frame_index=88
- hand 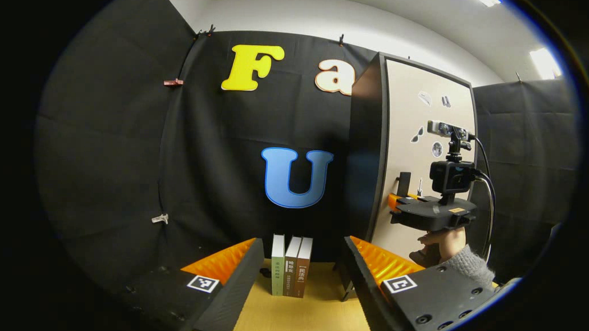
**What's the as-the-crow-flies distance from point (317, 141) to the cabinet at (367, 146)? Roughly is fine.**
Roughly 14 inches.

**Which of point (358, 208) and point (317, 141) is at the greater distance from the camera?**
Point (317, 141), I'd say.

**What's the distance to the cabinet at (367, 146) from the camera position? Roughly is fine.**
I'd say 20 inches.

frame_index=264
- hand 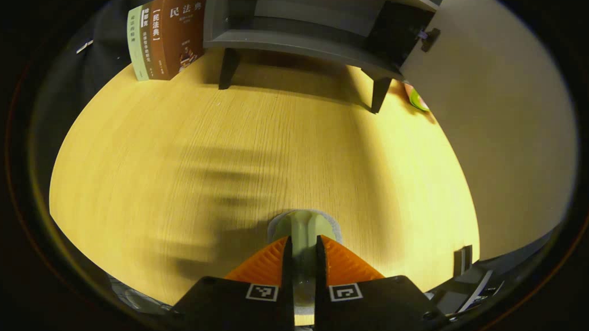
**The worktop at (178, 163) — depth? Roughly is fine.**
I'd say 9 inches.

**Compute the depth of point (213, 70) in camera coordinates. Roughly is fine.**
Somewhere near 14 inches.

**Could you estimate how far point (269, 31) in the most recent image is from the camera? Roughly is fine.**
Approximately 10 inches.

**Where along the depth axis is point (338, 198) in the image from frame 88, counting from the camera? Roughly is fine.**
Around 34 inches.

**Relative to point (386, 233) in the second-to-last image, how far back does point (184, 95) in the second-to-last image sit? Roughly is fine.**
It's 10 inches deeper.

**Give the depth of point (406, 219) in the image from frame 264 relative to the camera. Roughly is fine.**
It's 10 inches away.

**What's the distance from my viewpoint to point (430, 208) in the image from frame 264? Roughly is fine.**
Estimated at 10 inches.

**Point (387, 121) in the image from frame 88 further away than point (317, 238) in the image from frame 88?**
No.

